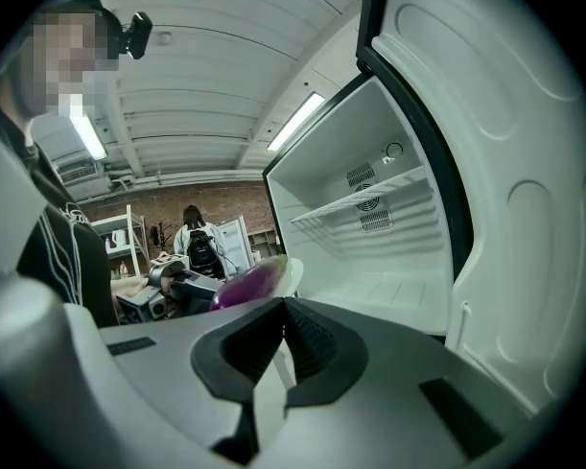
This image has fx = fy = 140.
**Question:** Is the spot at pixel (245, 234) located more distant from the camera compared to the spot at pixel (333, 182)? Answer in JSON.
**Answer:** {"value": true}

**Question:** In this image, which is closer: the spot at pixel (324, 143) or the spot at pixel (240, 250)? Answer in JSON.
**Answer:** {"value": "spot at pixel (324, 143)"}

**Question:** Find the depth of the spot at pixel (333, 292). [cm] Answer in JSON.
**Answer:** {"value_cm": 44}

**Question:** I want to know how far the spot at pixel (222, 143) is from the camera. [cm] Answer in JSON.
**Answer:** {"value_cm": 217}

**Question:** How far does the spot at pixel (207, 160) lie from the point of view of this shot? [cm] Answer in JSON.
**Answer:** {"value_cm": 246}

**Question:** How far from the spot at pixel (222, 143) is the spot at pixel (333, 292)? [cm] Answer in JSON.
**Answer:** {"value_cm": 287}

